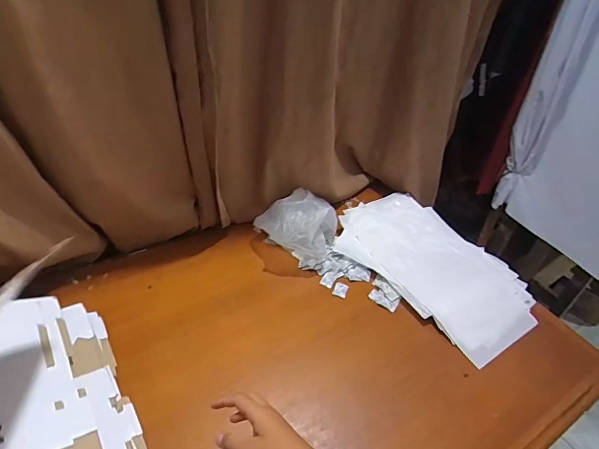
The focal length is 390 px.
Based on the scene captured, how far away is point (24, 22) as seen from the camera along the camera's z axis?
51.6 cm

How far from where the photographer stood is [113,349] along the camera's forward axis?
72.7 centimetres

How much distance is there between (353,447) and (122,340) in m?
0.467

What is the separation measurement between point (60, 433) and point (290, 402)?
0.349m

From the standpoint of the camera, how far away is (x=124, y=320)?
78.7 cm

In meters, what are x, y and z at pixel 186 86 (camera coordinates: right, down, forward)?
(-0.202, -0.247, 0.694)

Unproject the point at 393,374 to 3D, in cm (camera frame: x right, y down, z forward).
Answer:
(17.5, 28.1, 72.8)

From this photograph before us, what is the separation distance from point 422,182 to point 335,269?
387mm

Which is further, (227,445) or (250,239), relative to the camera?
(250,239)

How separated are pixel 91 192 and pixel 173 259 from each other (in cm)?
25.5

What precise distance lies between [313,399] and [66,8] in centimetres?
71.8

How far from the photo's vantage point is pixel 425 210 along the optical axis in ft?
3.504

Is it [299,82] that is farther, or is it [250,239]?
[250,239]

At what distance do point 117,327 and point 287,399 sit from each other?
366 millimetres

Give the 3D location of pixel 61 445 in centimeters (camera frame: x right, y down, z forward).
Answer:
(-32.3, 30.0, 52.8)

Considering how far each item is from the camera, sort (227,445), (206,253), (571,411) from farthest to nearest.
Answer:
1. (206,253)
2. (571,411)
3. (227,445)

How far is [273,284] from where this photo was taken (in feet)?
2.914

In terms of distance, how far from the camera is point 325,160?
0.928 metres

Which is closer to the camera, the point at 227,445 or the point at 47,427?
the point at 227,445

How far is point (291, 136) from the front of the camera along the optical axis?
33.49 inches

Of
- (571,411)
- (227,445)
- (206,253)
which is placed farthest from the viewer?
(206,253)

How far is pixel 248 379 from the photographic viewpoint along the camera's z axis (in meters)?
0.727

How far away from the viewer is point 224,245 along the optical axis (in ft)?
3.172
